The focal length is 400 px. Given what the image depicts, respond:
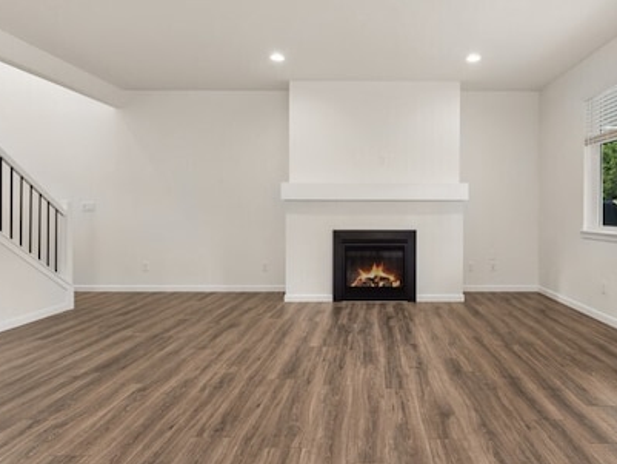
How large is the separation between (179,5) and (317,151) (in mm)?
2251

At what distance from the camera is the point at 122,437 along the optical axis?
6.76ft

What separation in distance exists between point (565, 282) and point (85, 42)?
18.7 ft

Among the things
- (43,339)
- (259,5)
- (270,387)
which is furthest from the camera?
(43,339)

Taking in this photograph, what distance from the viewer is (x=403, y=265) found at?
4.86 m

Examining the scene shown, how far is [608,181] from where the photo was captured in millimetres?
3621

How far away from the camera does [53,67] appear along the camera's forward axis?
184 inches

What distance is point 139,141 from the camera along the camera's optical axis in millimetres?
5934

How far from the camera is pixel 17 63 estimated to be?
4285 millimetres

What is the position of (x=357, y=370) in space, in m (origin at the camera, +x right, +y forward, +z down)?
(0.35, 2.68, 0.92)

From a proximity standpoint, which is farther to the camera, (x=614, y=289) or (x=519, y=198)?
(x=519, y=198)

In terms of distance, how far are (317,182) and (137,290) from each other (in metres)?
2.97

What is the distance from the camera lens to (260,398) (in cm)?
237

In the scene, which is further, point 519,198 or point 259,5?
point 519,198

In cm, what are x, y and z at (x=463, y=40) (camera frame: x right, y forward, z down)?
(149, 354, -181)

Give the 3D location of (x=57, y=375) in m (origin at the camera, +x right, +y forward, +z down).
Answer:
(-1.58, 2.93, 0.92)

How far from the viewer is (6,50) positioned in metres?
4.12

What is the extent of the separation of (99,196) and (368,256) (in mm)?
3836

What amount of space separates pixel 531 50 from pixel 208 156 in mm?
4247

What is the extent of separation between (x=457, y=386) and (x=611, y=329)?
6.81 feet

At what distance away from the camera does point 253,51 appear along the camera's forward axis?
416 centimetres

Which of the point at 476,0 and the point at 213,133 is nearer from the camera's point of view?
the point at 476,0

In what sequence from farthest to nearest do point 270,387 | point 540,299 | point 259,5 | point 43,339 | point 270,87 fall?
point 270,87 > point 540,299 > point 43,339 > point 259,5 > point 270,387
